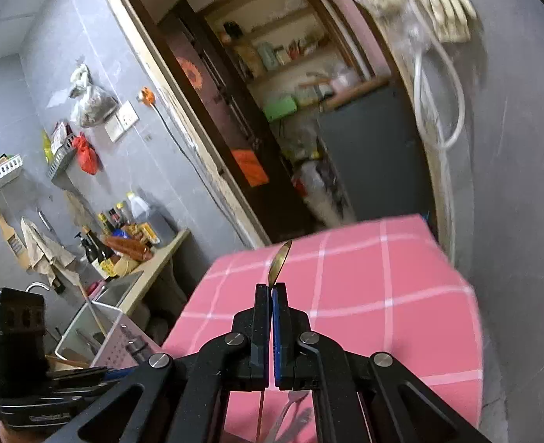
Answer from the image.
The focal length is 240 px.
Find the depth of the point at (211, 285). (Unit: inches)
Around 18.8 in.

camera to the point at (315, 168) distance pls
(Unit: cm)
Around 165.5 cm.

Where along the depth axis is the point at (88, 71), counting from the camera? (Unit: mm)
Around 601 mm.

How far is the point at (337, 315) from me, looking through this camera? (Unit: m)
Around 0.279 m.

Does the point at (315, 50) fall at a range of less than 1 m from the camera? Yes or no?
No.

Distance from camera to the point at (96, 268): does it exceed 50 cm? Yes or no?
Yes.

